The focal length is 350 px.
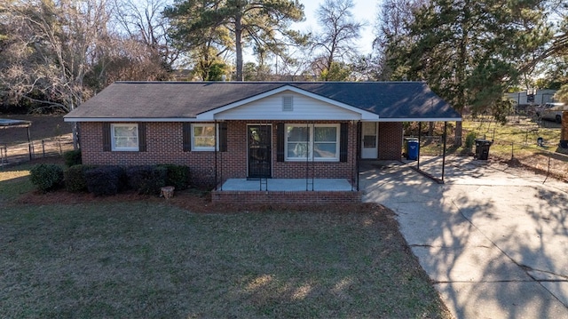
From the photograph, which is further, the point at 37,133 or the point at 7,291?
the point at 37,133

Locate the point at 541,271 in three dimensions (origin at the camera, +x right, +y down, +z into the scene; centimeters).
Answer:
(446, 193, 610)

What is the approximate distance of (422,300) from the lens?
5148mm

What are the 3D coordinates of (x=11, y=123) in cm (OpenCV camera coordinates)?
(-1416, -189, 1831)

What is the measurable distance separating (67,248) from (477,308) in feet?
24.0

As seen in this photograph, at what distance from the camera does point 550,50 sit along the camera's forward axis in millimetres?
14688

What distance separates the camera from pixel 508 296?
529 cm

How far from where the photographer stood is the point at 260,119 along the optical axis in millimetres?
10133

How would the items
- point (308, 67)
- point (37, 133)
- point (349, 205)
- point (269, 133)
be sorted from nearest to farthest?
point (349, 205)
point (269, 133)
point (37, 133)
point (308, 67)

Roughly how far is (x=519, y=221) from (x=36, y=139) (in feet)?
98.7

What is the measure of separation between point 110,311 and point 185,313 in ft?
3.41

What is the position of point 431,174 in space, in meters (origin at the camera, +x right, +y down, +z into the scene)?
(5.61, 0.57, 13.41)

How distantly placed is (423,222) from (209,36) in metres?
21.5

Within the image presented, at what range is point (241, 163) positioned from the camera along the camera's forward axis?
1186cm

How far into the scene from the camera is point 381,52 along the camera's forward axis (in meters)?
30.4

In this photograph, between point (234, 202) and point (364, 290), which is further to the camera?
point (234, 202)

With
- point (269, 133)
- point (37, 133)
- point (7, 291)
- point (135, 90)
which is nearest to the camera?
point (7, 291)

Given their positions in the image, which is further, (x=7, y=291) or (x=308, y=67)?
(x=308, y=67)

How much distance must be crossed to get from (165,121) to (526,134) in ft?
76.2

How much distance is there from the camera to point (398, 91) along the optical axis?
14.8 meters

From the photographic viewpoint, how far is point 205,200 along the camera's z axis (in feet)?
33.5

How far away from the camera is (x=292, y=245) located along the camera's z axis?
7133 millimetres

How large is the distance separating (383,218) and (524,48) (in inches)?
393
